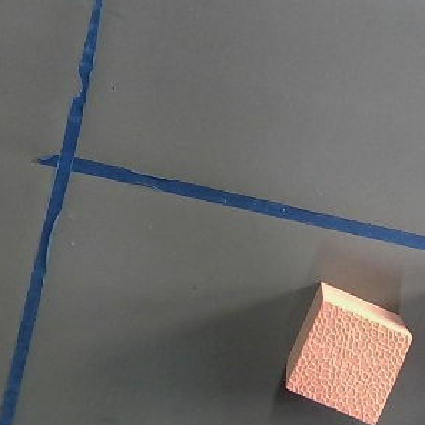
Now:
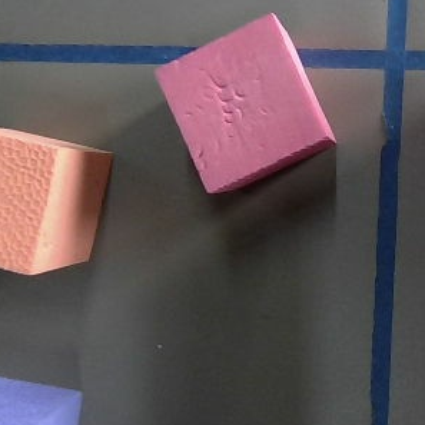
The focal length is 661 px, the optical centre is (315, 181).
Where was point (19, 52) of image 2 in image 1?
[339, 224]
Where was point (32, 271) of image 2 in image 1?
[375, 423]
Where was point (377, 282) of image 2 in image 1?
out of view
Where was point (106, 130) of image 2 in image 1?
[396, 297]
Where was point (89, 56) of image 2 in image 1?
[395, 239]
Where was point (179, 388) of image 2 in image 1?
out of view
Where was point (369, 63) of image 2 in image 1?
out of view
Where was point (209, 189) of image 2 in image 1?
out of view
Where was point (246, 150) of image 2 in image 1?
out of view
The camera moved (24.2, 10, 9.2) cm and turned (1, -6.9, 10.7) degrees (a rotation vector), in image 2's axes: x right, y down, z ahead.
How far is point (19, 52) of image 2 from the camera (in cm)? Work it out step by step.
In image 1: (339, 224)
Lens distortion: small
With the camera's turn undone = (339, 224) rotated by (-1, 6.9, -10.7) degrees = (428, 223)
Disparity in x = 428 - 19 = 409 px
Pixels from centre = 428 - 315 = 113 px
Depth = (focal length × move right - pixels from centre × move ahead) / disparity = (661 × 24.2 - 113 × 9.2) / 409 = (15996.2 - 1039.6) / 409 = 14956.6 / 409 = 36.6 cm
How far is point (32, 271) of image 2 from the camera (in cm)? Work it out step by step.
In image 1: (375, 423)
Lens distortion: small
With the camera's turn undone = (375, 423) rotated by (-1, 6.9, -10.7) degrees = (503, 418)
Disparity in x = 503 - 32 = 471 px
Pixels from centre = 503 - 315 = 188 px
Depth = (focal length × move right - pixels from centre × move ahead) / disparity = (661 × 24.2 - 188 × 9.2) / 471 = (15996.2 - 1729.6) / 471 = 14266.6 / 471 = 30.3 cm
